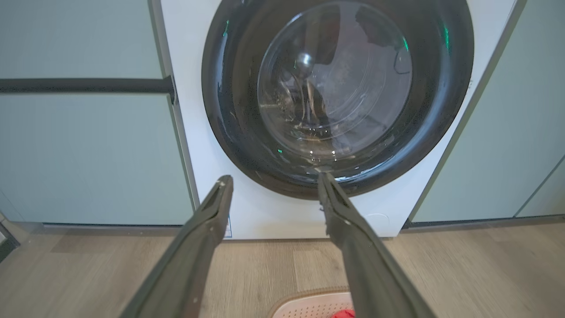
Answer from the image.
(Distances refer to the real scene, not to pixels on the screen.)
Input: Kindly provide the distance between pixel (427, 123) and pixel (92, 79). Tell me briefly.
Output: Straight-line distance, pixel (427, 123) to pixel (92, 79): 25.4 in.
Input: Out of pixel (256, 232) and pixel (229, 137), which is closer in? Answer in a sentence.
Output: Out of pixel (256, 232) and pixel (229, 137), closest to the camera is pixel (229, 137).
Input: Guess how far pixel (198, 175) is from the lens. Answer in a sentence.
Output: The range from the camera to pixel (198, 175) is 20.0 in.
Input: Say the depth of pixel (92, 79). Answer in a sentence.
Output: Seen from the camera, pixel (92, 79) lies at a depth of 15.1 in.
